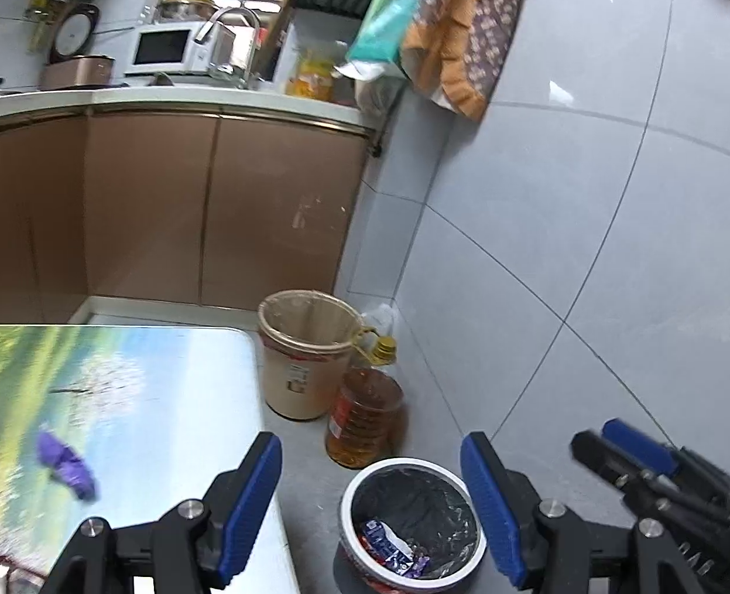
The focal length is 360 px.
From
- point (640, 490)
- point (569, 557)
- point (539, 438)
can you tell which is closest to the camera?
point (569, 557)

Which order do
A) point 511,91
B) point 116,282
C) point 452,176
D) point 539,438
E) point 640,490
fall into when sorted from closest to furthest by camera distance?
1. point 640,490
2. point 539,438
3. point 511,91
4. point 452,176
5. point 116,282

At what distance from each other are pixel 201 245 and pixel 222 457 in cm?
91.4

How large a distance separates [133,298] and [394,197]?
933 mm

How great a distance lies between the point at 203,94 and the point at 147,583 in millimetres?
1082

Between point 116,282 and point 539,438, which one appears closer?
point 539,438

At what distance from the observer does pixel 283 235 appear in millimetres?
1105

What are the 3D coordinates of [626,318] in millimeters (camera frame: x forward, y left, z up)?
(341, -306, -15)

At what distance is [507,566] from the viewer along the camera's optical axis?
0.200 ft

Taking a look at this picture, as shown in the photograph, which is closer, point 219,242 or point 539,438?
point 539,438

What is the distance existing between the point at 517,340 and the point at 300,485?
1.940ft

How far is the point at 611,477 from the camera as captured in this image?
13.0cm

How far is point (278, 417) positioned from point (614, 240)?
88.6 cm

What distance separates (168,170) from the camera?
922mm

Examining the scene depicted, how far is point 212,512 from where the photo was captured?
69 millimetres

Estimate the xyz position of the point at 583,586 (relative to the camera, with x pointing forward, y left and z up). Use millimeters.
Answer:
(42, -42, -53)

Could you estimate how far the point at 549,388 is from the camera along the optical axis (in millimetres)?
446

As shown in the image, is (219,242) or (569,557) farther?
(219,242)

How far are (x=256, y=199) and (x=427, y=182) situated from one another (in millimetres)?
500

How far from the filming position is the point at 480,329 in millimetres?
637

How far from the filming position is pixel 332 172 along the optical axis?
103.9 cm

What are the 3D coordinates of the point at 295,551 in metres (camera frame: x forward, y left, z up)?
(0.599, 0.150, -0.520)

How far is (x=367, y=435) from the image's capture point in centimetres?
79.6
